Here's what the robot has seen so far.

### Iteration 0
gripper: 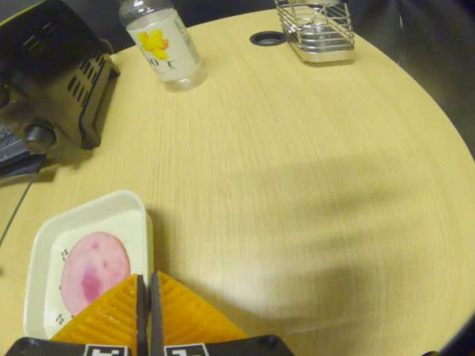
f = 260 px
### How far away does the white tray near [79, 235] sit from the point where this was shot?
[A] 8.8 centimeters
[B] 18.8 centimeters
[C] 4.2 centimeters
[B]

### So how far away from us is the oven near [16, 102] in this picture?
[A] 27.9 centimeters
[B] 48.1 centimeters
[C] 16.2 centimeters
[C]

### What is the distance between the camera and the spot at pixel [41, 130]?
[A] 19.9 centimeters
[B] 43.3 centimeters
[A]

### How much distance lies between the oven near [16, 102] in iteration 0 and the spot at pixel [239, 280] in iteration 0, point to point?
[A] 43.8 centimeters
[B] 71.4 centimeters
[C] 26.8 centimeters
[C]

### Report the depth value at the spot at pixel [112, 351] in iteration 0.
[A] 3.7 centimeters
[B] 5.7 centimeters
[B]


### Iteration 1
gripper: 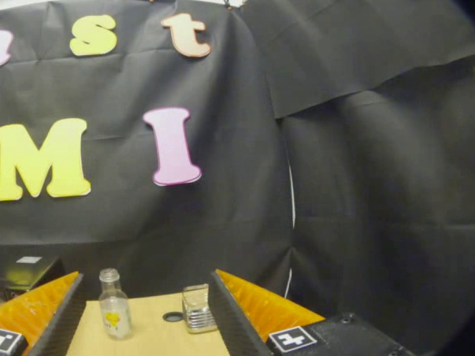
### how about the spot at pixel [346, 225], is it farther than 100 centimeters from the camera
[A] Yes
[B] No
[B]

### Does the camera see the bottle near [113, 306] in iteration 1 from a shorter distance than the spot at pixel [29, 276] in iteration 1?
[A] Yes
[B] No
[B]

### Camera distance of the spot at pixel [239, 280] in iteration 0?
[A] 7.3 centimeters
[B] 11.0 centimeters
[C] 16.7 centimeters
[C]

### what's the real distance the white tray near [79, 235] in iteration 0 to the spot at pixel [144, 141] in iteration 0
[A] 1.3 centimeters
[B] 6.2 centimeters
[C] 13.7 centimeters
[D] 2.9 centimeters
[C]

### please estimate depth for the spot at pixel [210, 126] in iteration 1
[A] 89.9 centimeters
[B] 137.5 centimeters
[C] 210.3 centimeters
[A]

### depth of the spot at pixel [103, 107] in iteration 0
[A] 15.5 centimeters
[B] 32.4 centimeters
[B]

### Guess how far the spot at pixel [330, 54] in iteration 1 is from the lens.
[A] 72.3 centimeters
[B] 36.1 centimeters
[A]

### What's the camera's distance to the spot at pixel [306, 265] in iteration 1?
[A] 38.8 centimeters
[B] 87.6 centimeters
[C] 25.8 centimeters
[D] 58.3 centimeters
[B]

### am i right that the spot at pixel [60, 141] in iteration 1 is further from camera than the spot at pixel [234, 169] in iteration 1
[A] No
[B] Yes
[A]

